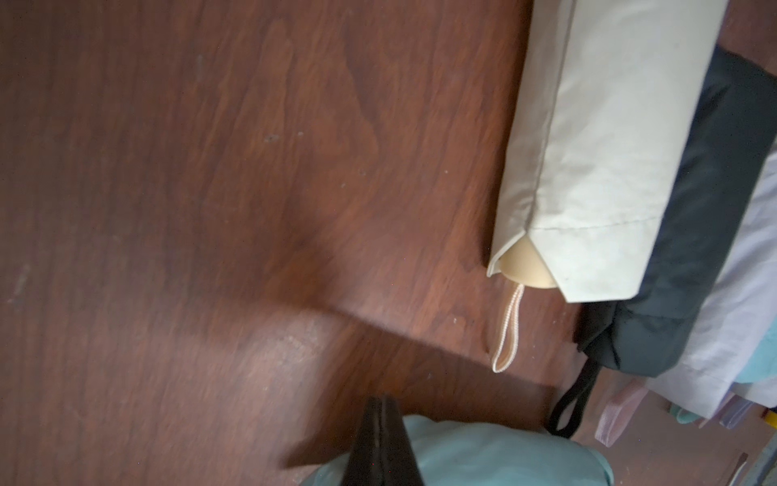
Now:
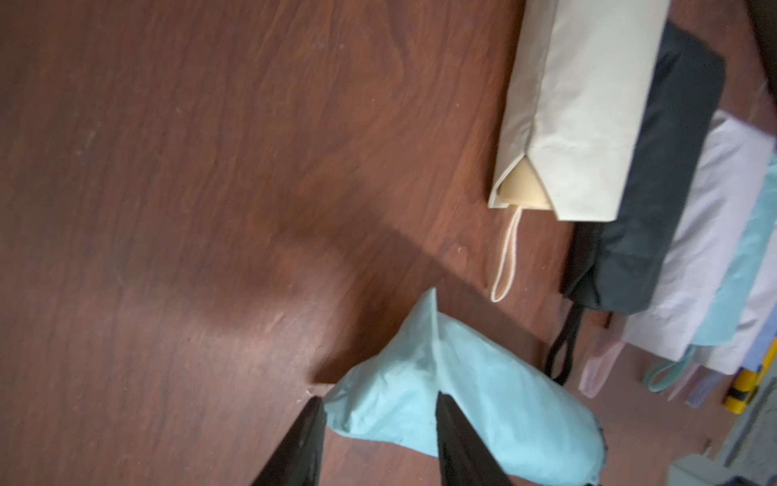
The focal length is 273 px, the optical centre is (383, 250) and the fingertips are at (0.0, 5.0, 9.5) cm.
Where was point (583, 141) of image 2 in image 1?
[597, 220]
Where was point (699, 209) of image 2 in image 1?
[746, 248]
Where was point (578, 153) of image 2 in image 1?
[590, 234]
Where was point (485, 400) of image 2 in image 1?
out of view
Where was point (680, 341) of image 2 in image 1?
[713, 397]
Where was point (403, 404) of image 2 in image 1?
out of view
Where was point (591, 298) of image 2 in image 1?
[609, 358]
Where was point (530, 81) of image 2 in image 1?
[531, 147]
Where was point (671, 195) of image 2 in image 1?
[711, 249]
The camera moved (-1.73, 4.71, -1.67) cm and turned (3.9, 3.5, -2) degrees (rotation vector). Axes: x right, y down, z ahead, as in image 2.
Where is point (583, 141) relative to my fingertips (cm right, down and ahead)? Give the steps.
In image 1: (597, 220)
Lens distortion: small
Corrected for the turn = (597, 220) rotated by (-3.9, -3.5, 2) degrees = (571, 246)
Disparity in y = 246 - 141 = 105 px
Pixels from centre = 246 - 250 = -4 px
Depth = (focal length * move down - pixels from centre * move ahead) / disparity = (273 * 4.71 - (-4) * (-1.67)) / 105 = (1285.83 - 6.68) / 105 = 1279.15 / 105 = 12.2 cm
Right of the camera: about 9.0 cm
Down from the camera: about -4.6 cm
Offset = (right, down, depth) - fingertips = (9.0, -4.6, 12.2) - (0.0, 5.0, 9.5) = (9.0, -9.6, 2.7) cm
Between the fingers? no
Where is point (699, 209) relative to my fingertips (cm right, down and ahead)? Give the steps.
In image 1: (746, 248)
Lens distortion: small
Corrected for the turn = (746, 248) rotated by (-3.9, -3.5, 2) degrees = (704, 278)
Disparity in y = 278 - 209 = 69 px
Pixels from centre = 278 - 250 = 28 px
Depth = (focal length * move down - pixels from centre * move ahead) / disparity = (273 * 4.71 - 28 * (-1.67)) / 69 = (1285.83 - (-46.76)) / 69 = 1332.59 / 69 = 19.3 cm
Right of the camera: about 22.5 cm
Down from the camera: about -2.7 cm
Offset = (right, down, depth) - fingertips = (22.5, -2.7, 19.3) - (0.0, 5.0, 9.5) = (22.5, -7.7, 9.8) cm
Between the fingers? no
